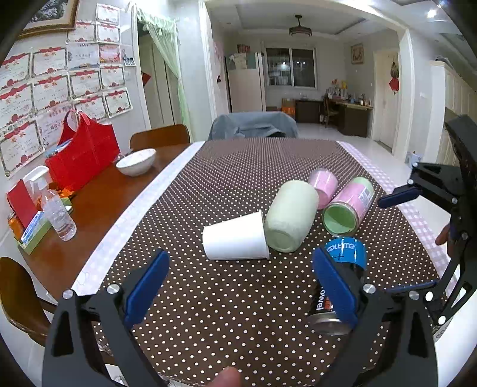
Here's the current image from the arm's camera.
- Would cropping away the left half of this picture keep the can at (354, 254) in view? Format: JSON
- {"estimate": "yes"}
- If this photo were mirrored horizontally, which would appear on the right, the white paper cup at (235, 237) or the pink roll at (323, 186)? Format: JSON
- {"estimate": "the white paper cup"}
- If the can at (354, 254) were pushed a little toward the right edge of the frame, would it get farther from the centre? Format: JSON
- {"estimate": "yes"}
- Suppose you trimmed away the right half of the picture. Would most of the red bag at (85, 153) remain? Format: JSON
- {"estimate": "yes"}
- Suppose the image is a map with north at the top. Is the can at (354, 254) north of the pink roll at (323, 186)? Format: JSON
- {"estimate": "no"}
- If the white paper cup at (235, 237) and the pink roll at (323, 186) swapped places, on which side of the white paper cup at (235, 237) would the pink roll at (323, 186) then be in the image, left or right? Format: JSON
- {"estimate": "left"}
